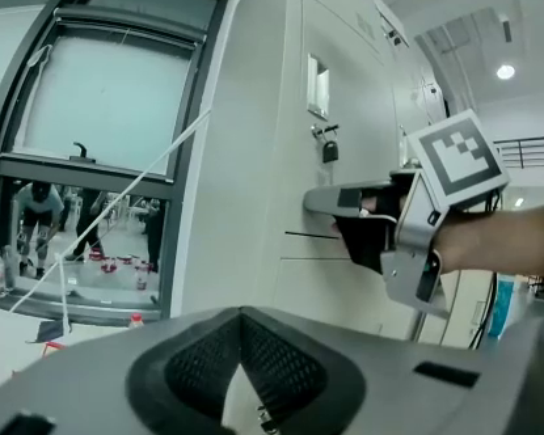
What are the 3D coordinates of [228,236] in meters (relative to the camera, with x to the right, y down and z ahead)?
(-0.067, 0.030, 0.303)

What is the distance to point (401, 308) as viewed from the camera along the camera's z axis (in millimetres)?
485

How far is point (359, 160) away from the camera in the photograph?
0.32m

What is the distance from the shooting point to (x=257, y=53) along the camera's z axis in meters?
0.30

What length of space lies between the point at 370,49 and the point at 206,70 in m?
0.78

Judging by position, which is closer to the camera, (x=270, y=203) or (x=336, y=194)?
(x=336, y=194)

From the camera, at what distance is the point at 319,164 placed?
0.869 ft

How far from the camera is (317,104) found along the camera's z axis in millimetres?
260

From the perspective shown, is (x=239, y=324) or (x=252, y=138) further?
(x=252, y=138)

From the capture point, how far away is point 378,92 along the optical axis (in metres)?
0.37

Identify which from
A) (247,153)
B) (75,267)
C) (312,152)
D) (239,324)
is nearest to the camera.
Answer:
(239,324)

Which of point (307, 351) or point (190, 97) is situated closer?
point (307, 351)

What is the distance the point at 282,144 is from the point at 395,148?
1.041 feet

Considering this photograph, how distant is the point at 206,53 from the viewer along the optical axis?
31.05 inches

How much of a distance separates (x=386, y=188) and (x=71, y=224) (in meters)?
1.09

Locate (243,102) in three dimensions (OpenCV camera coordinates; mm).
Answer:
(-47, -211, 328)

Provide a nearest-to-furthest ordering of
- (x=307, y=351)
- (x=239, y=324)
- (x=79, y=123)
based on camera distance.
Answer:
(x=307, y=351), (x=239, y=324), (x=79, y=123)

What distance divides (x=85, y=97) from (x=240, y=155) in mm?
934

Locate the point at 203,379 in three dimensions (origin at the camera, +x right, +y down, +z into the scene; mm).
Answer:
(-27, 73, 70)

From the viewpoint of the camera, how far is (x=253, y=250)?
0.763 feet

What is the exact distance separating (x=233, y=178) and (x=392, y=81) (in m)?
0.48

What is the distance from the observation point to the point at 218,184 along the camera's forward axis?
381 millimetres

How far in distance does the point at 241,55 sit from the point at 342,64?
23.4 cm
